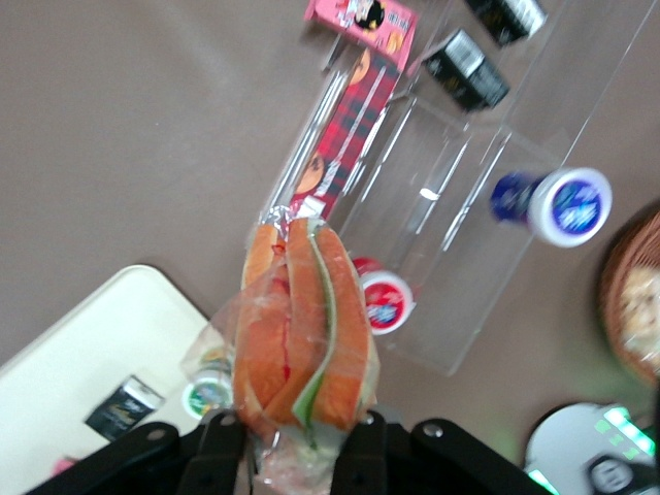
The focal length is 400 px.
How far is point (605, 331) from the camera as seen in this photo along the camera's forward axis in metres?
0.583

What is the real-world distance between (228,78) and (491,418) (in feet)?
1.946

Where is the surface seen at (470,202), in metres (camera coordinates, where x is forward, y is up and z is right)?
(0.519, 0.059, 0.178)

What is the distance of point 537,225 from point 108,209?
17.86 inches

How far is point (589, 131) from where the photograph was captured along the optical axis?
524 mm

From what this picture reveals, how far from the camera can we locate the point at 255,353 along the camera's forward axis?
128 millimetres

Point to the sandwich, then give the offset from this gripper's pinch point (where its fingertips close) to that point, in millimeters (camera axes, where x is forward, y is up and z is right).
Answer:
(301, 330), offset (-21, 26, -1)

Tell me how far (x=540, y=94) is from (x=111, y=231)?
0.560 meters

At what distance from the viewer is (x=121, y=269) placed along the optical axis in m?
0.475

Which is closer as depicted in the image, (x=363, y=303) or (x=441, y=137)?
(x=363, y=303)

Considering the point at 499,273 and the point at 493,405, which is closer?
the point at 499,273

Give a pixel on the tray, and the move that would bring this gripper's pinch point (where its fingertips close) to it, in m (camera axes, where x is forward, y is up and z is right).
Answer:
[94, 352], offset (0.338, -0.077, -0.290)

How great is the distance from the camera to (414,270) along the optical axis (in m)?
0.528

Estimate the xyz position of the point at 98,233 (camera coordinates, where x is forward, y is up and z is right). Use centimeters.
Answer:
(47.0, 1.7, -28.1)

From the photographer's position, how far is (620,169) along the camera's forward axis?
0.541 meters

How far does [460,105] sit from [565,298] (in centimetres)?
34.6

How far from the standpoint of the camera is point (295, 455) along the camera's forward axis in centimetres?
12.1

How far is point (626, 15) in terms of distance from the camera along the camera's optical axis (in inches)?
19.66
